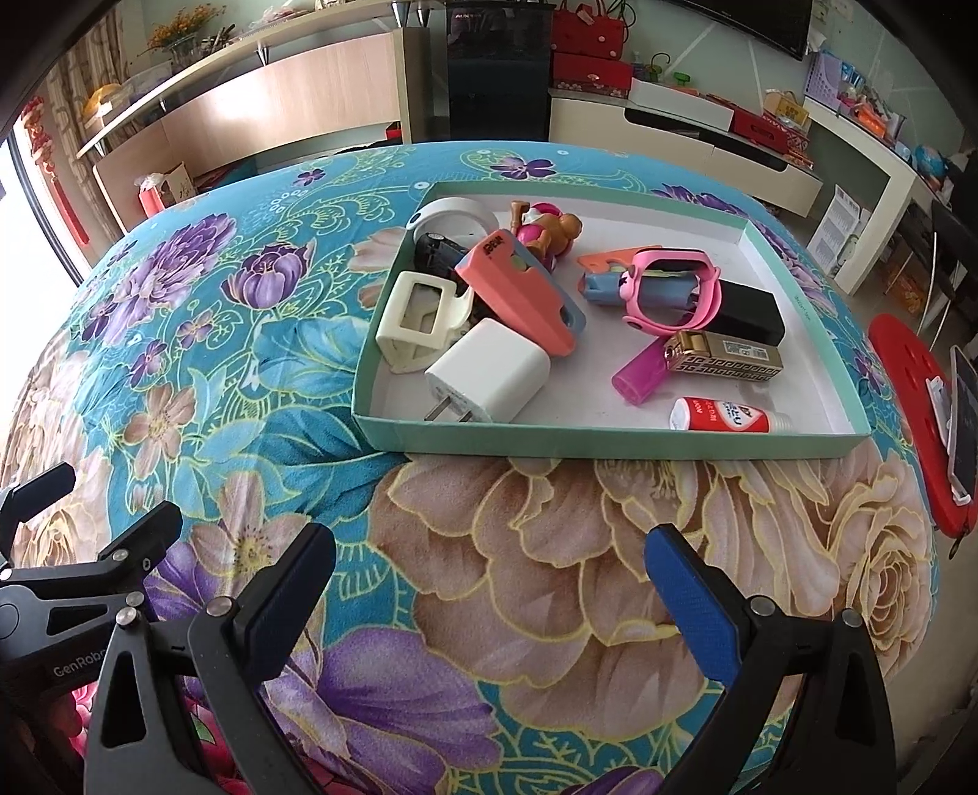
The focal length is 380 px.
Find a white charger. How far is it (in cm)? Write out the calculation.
Position in the image: (490, 373)
Opposite edges: (449, 349), (515, 415)
Size in pixels = sqrt((515 - 449)**2 + (415 - 349)**2) = 93 px
True size ~ 4.3 cm
Distance = focal length * true size / size in pixels = 380 * 4.3 / 93 = 17.6 cm
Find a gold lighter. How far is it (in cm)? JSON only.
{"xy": [691, 351], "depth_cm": 16.3}
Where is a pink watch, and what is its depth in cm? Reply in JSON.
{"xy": [680, 260], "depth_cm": 17.1}
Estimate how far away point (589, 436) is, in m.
0.149
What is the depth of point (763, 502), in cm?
15.1
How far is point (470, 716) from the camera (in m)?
0.113
